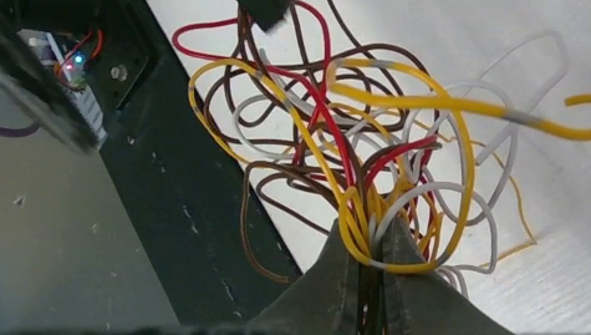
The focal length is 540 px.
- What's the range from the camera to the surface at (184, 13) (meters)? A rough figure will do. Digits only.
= 0.42
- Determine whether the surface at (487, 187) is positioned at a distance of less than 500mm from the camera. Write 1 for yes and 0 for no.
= 1
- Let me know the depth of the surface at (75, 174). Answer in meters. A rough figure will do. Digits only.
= 0.54
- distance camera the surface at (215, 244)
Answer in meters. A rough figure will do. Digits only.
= 0.41
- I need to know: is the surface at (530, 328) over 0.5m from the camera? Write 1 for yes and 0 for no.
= 0
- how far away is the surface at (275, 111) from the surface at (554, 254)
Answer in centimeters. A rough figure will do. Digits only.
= 20
